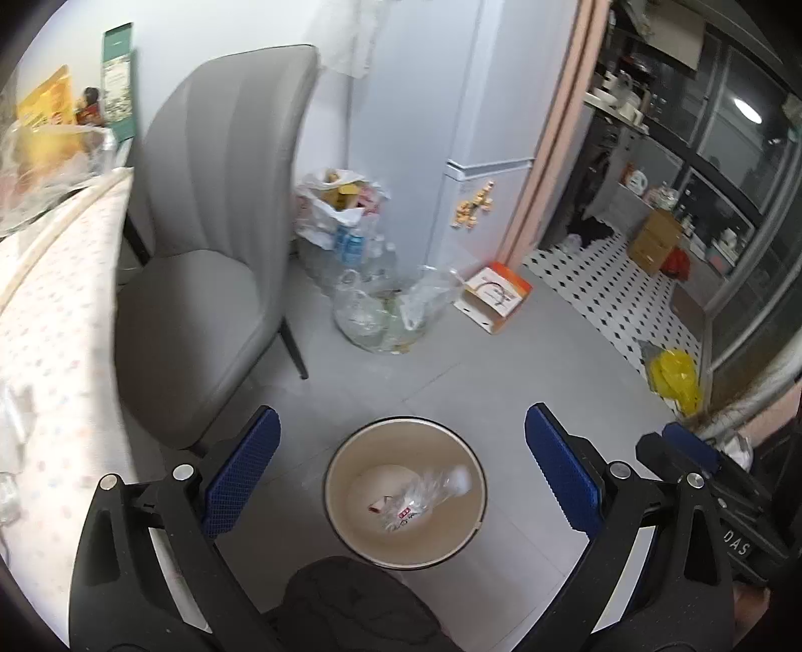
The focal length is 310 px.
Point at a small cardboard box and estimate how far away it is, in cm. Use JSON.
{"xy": [496, 291], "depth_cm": 113.3}
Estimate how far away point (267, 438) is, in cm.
9.8
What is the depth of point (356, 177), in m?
1.025
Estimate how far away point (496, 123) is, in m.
0.669
